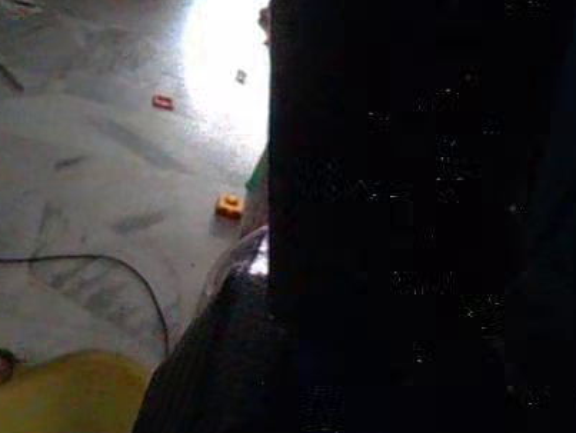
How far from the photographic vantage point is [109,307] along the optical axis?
1.11 metres

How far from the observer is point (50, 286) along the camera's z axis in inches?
43.82

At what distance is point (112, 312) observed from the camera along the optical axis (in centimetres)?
110.8

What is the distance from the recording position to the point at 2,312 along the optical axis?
40.79 inches
